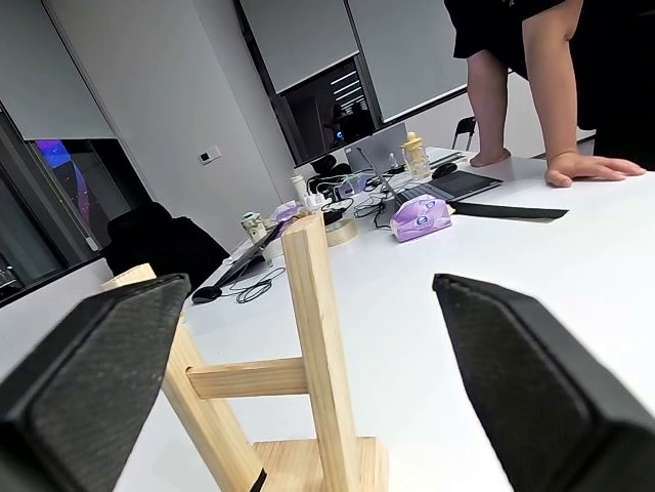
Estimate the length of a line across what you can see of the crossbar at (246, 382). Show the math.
True size ≈ 2.3 cm
Edge pixels: (245, 362), (248, 397)
Size in pixels = √((248 − 245)² + (397 − 362)²) = 35 px
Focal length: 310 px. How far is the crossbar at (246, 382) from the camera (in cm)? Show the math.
Distance = focal length × true size / size in pixels = 310 × 2.3 / 35 = 20.4 cm
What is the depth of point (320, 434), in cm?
19.1
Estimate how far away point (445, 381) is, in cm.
32.3
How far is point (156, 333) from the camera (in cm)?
8.3
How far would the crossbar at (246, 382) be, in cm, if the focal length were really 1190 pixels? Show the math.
Distance = focal length × true size / size in pixels = 1190 × 2.3 / 35 = 78.2 cm
